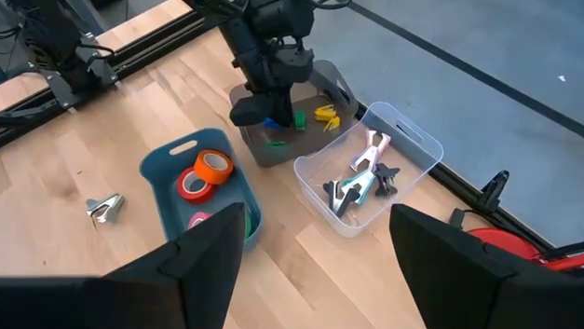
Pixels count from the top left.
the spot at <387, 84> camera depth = 176.7 centimeters
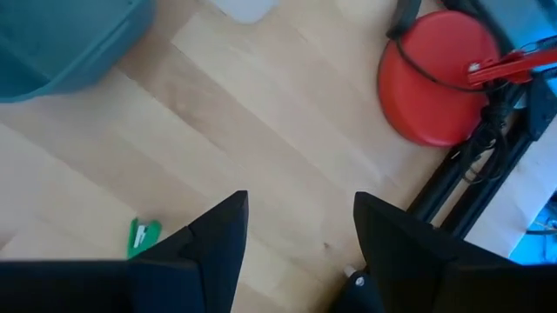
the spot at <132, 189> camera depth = 25.9 centimeters
